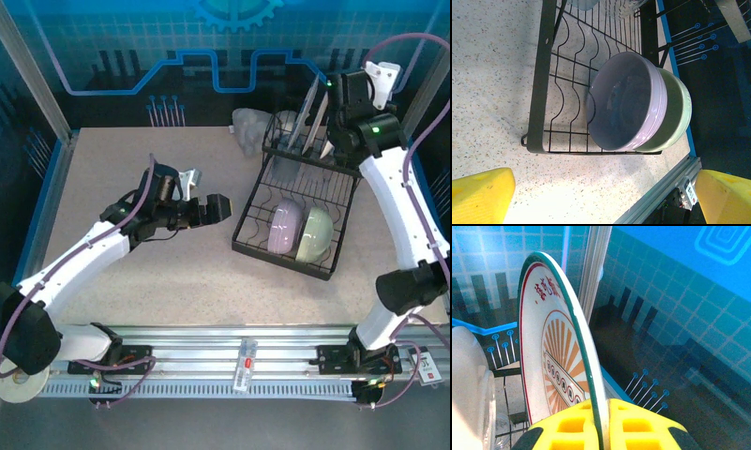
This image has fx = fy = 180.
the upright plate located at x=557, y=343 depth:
15.8 cm
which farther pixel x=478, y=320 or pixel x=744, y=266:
pixel x=478, y=320
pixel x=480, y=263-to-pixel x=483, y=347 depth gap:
12.3 cm
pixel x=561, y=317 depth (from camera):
13.9 cm
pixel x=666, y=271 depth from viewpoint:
35.9 cm
